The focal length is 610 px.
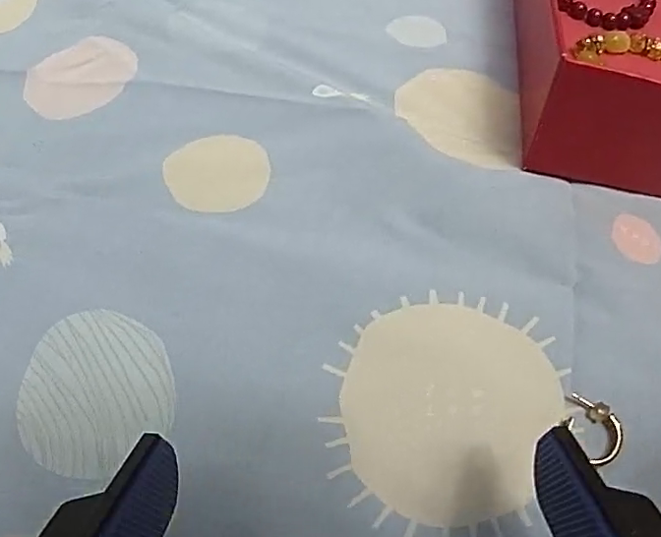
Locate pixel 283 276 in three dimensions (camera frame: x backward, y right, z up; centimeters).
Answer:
(-17.1, -1.3, -0.2)

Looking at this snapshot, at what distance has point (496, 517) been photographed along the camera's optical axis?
0.14 metres

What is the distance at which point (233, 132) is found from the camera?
0.656 feet

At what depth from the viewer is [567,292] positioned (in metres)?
0.17

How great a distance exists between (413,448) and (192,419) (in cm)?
5.7

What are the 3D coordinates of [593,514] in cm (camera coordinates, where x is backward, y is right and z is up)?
(-8.4, 4.1, -3.9)

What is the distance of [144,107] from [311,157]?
0.218ft

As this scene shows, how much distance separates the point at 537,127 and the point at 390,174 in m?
0.05

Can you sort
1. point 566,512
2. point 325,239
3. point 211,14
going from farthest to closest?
point 211,14, point 325,239, point 566,512

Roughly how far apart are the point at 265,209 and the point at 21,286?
0.08 m

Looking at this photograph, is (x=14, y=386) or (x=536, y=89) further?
(x=536, y=89)

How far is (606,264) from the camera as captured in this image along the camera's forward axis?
174 mm

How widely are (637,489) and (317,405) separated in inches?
3.50

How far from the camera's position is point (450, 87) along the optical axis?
0.702ft

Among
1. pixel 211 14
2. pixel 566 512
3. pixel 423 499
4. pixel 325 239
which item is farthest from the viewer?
pixel 211 14

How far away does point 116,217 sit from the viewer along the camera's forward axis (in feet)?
0.59

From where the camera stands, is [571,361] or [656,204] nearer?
[571,361]

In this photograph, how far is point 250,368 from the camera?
0.16 metres

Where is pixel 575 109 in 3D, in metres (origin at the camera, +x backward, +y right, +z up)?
(-0.164, 0.072, 0.047)

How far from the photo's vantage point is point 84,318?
0.535 ft

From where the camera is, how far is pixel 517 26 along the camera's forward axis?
0.23 metres

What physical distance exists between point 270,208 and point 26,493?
0.11 meters
